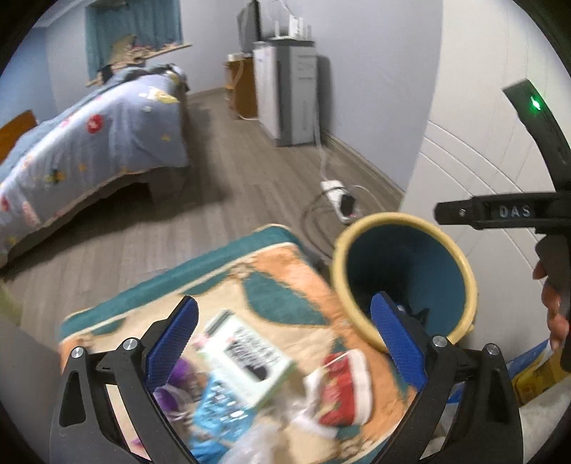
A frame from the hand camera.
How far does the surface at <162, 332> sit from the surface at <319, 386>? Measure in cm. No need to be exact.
18 centimetres
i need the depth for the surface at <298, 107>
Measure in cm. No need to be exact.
100 centimetres
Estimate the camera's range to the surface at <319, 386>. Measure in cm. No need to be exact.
19 centimetres
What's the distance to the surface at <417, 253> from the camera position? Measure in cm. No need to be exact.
40 centimetres
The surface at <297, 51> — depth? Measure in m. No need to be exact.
0.77 metres
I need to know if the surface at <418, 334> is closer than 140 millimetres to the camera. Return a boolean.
true
